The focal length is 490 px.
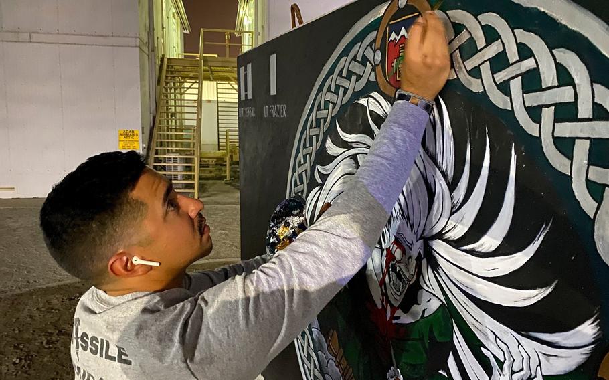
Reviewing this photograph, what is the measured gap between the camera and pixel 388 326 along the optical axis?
135cm

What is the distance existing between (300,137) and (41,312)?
3241mm

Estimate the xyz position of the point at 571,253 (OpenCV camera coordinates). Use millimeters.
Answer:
(438, 105, 798)

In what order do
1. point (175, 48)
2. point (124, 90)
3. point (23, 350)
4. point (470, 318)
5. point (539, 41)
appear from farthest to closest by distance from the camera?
point (175, 48), point (124, 90), point (23, 350), point (470, 318), point (539, 41)

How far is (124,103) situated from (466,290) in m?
9.79

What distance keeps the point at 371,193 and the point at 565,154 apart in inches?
15.2

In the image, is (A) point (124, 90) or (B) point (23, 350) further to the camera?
(A) point (124, 90)

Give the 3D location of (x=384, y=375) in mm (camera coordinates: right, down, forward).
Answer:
(227, 527, 1384)

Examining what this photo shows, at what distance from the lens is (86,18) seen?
9477mm

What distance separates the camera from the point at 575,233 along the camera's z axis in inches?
31.0

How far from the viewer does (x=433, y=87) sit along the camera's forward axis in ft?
3.50

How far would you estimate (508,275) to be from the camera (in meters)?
0.92

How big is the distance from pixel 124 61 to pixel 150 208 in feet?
31.2

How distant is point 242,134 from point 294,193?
32.9 inches

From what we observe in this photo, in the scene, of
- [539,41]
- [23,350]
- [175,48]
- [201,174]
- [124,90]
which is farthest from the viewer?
[175,48]

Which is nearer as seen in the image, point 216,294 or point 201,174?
point 216,294

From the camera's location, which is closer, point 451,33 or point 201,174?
point 451,33

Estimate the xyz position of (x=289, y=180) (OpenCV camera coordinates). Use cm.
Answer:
(-6, -4, 204)

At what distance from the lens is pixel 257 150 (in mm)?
2436

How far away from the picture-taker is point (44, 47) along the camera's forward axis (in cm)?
938

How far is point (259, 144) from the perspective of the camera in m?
2.40

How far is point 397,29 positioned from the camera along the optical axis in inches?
48.3

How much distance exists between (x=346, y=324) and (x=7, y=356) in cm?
281
